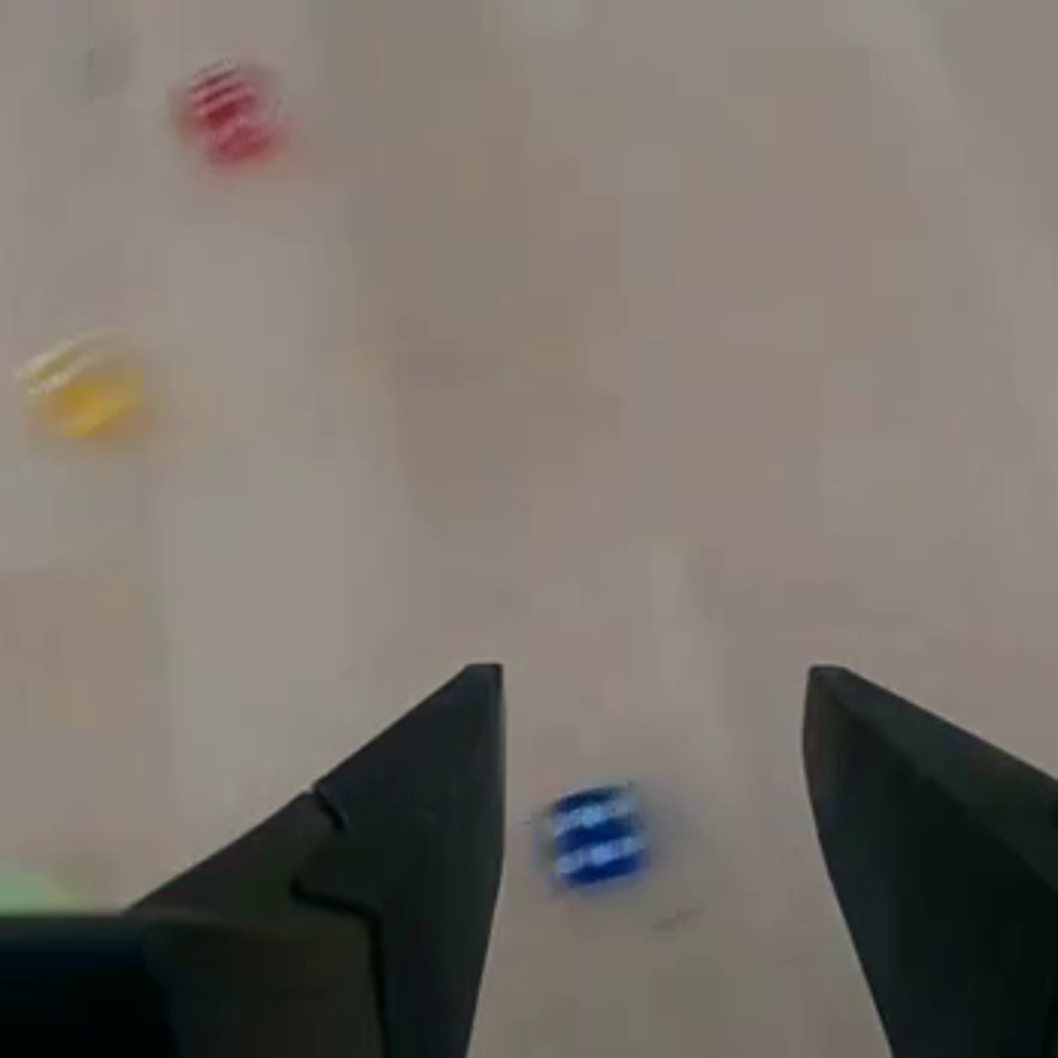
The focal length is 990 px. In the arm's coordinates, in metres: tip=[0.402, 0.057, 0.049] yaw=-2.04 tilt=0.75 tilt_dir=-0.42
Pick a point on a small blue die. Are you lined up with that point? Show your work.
Small blue die: at (589, 841)
Going straight down, the gripper lands at: (654, 791)
Error right in the picture ~ -0.010 m
Error up in the picture ~ -0.009 m
Picture right, in the arm's axes = (cos(yaw), sin(yaw)) = (cos(-2.04), sin(-2.04)) = (-0.452, -0.892)
Picture up, in the arm's axes = (-sin(yaw), cos(yaw)) = (0.892, -0.452)
Move = error right * picture right + error up * picture up = -0.010 * (-0.452, -0.892) + (-0.009) * (0.892, -0.452) = (-0.004, 0.013) m
New position = tip + move = (0.402, 0.057) + (-0.004, 0.013) = (0.398, 0.070) m
Distance to move = sqrt((-0.004)**2 + 0.013**2) = 0.014 m
Lined up (within 0.02 m)? 0.014 < 0.02, so yes
